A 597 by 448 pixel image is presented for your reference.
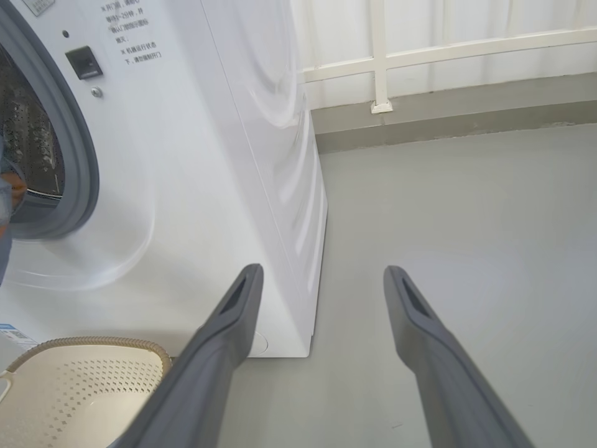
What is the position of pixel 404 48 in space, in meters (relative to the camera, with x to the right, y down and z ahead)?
(0.322, -0.535, 0.910)

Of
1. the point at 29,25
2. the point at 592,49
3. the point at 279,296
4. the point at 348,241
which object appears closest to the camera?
the point at 29,25

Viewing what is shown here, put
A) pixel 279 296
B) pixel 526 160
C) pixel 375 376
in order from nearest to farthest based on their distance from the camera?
pixel 279 296 < pixel 375 376 < pixel 526 160

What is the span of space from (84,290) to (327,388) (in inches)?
14.16

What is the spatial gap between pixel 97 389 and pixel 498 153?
104.7 centimetres

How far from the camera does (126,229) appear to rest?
34.8 cm

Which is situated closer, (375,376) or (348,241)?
(375,376)

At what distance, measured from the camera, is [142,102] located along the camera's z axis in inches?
9.06

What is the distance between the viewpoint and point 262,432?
41.8 cm

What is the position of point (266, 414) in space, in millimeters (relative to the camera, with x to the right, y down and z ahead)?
(-46, 270, 434)

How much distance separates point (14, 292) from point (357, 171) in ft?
2.551

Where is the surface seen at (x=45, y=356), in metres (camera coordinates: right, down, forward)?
(-0.377, 0.197, 0.459)

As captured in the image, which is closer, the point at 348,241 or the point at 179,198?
the point at 179,198

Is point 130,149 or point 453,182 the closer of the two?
point 130,149

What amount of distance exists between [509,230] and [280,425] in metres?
0.549

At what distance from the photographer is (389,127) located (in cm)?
93.5

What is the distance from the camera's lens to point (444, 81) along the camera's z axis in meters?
1.026

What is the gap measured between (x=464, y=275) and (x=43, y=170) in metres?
0.632

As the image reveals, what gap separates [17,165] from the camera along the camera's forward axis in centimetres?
34.5

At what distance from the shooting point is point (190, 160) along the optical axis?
0.256 meters

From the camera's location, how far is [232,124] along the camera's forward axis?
0.853 feet

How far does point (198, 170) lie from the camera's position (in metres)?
0.262

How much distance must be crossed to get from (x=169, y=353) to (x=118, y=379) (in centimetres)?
8.3
